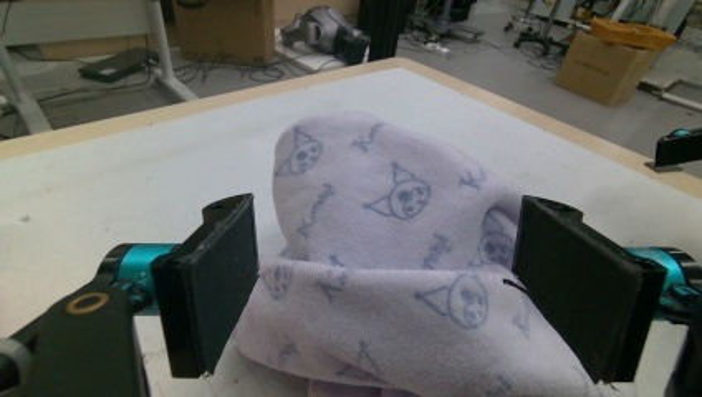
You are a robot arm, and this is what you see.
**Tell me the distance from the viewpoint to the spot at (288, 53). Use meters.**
Estimated at 2.410 m.

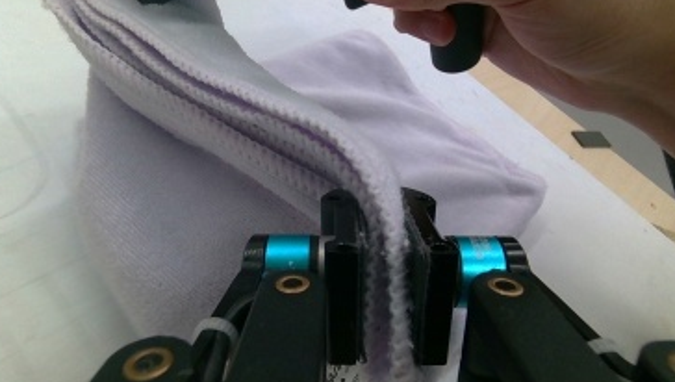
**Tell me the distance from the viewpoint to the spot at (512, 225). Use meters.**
Estimated at 0.259 m.

